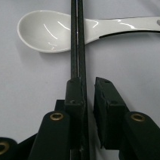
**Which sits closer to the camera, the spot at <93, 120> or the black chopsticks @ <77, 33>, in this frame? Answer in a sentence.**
It's the spot at <93, 120>.

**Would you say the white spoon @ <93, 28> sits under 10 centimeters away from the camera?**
no

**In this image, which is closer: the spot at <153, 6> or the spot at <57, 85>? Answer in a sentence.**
The spot at <57, 85> sits closer.

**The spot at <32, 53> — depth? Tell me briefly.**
Depth: 14.8 centimeters.

